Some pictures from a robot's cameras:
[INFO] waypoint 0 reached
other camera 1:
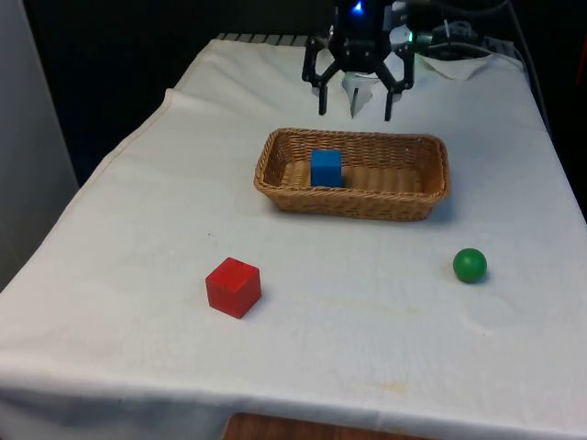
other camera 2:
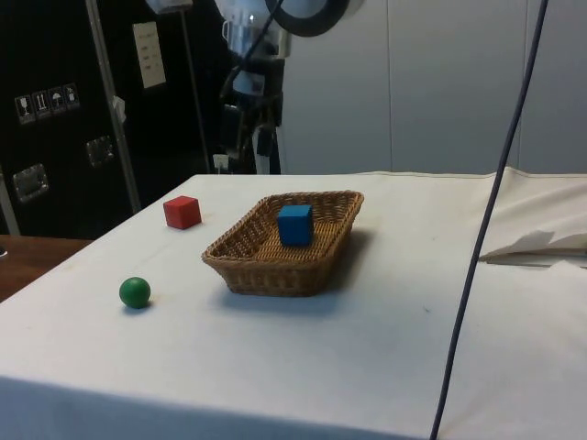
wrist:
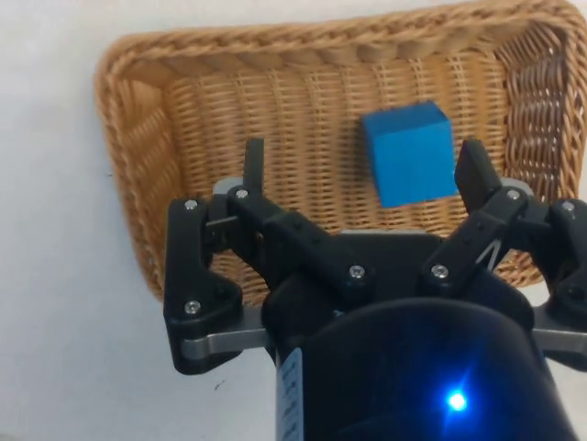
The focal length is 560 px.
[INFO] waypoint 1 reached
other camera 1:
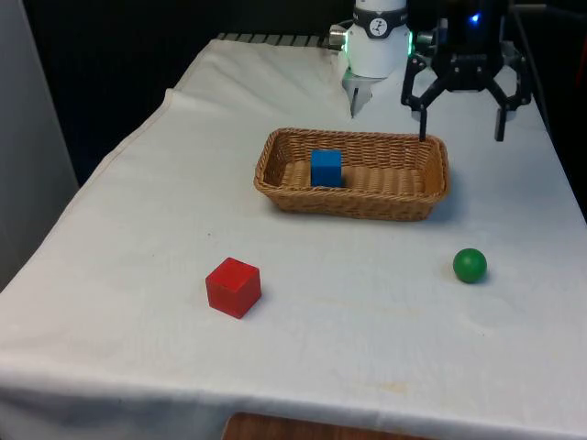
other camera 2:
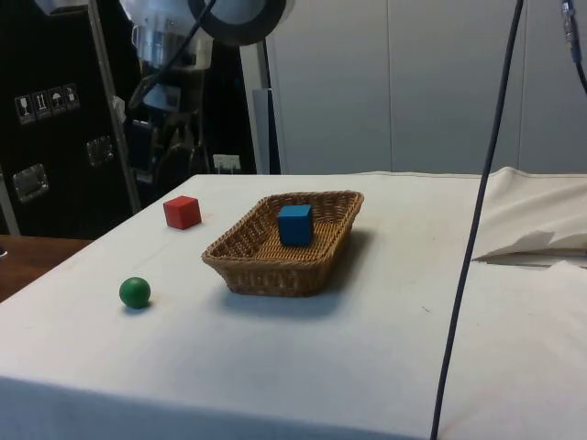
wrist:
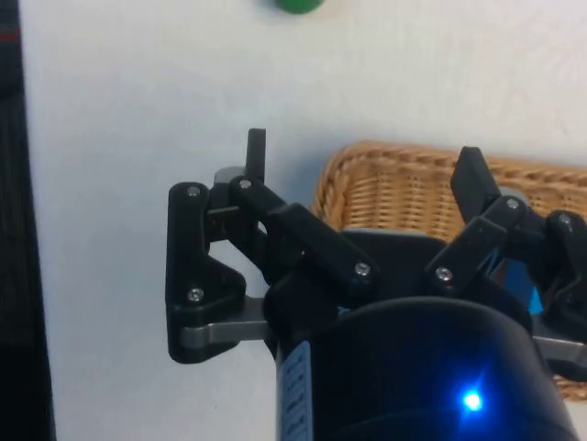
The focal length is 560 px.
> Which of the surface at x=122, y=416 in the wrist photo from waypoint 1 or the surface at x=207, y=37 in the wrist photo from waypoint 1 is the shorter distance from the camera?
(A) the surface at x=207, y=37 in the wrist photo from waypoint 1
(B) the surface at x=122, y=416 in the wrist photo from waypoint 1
(A) the surface at x=207, y=37 in the wrist photo from waypoint 1
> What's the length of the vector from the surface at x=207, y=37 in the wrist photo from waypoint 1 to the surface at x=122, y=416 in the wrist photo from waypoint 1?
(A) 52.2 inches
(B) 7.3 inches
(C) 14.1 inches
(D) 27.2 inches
(C) 14.1 inches
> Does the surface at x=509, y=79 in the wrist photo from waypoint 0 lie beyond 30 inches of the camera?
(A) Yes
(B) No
(B) No
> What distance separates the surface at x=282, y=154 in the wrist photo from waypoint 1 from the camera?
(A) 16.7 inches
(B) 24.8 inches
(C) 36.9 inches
(A) 16.7 inches
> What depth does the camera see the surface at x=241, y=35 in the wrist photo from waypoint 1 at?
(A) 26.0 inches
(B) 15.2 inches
(B) 15.2 inches
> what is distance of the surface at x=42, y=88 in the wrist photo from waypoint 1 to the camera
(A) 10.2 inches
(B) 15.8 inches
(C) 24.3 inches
(B) 15.8 inches
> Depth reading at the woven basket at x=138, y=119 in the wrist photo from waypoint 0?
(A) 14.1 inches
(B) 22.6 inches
(A) 14.1 inches
